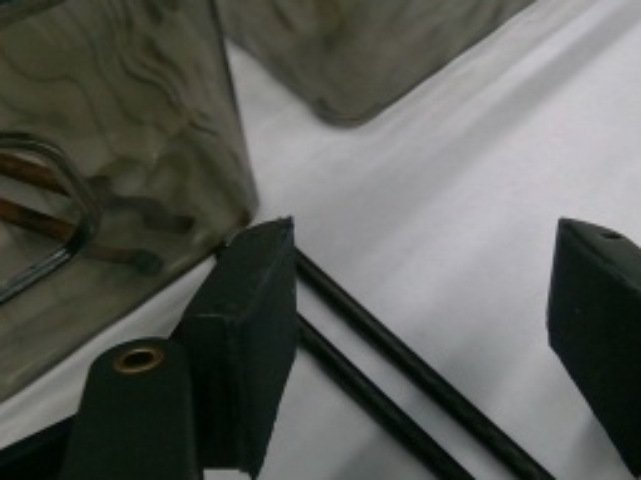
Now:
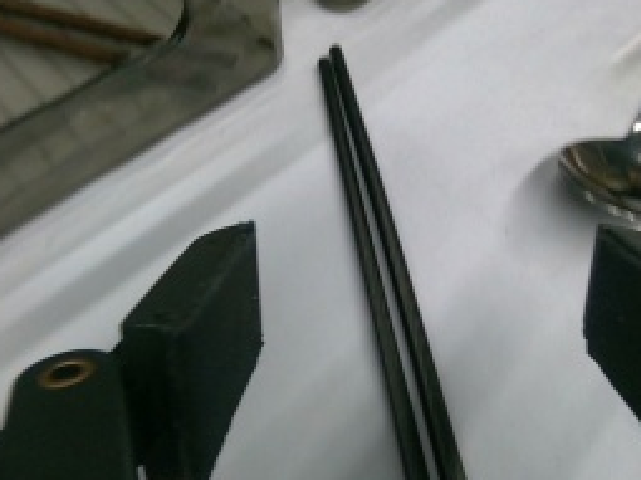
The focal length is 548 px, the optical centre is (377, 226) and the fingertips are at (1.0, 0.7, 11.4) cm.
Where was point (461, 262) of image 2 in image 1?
out of view
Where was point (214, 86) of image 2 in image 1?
[158, 269]
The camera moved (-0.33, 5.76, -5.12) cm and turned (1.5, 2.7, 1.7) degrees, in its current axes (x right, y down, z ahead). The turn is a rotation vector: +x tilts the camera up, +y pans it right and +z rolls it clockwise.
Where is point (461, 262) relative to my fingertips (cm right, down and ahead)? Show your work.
Match in image 1: out of view, so can't triangulate
Depth by eye ≈ 15.5 cm
Right of the camera = (x - centre x) * depth / focal length = (461 - 377) * 15.5 / 548 = 2.4 cm
Down from the camera = (y - centre y) * depth / focal length = (262 - 226) * 15.5 / 548 = 1.0 cm
From the fingertips = (right, down, depth) - fingertips = (2.4, 1.0, 15.5) - (1.0, 0.7, 11.4) = (1.4, 0.3, 4.1) cm
Between the fingers? no
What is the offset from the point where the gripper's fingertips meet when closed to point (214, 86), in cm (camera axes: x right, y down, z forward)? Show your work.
Match in image 1: (158, 269)
Lens distortion: small
Corrected for the turn = (158, 269) rotated by (-1.5, -2.7, -1.7) degrees = (128, 292)
Parallax in y = 292 - 86 = 206 px
Pixels from centre = 292 - 226 = 66 px
Depth = (focal length * move down - pixels from centre * move ahead) / parallax = (548 * 5.76 - 66 * (-5.12)) / 206 = (3156.48 - (-337.92)) / 206 = 3494.4 / 206 = 17.0 cm
Right of the camera = (x - centre x) * depth / focal length = (214 - 377) * 17.0 / 548 = -5.1 cm
Down from the camera = (y - centre y) * depth / focal length = (86 - 226) * 17.0 / 548 = -4.3 cm
From the fingertips = (right, down, depth) - fingertips = (-5.1, -4.3, 17.0) - (1.0, 0.7, 11.4) = (-6.1, -5.0, 5.6) cm
Between the fingers? no
